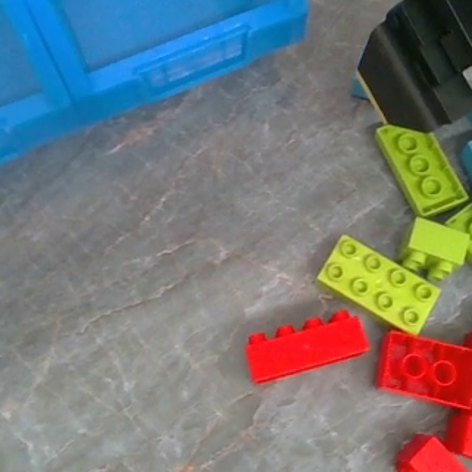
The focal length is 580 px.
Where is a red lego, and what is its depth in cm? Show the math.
Location: (331, 343)
Endpoints: (249, 361), (363, 329)
Size in pixels = sqrt((363 - 249)**2 + (361 - 329)**2) = 118 px
Physical size ~ 6.4 cm
Depth = focal length * physical size / size in pixels = 580 * 6.4 / 118 = 31.5 cm
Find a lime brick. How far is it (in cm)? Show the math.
Location: (358, 274)
Endpoints: (330, 257), (428, 314)
Size in pixels = sqrt((428 - 330)**2 + (314 - 257)**2) = 113 px
Physical size ~ 6.3 cm
Depth = focal length * physical size / size in pixels = 580 * 6.3 / 113 = 32.3 cm
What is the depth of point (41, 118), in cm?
33.5
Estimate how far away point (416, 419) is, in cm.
32.2
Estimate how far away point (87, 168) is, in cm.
37.9
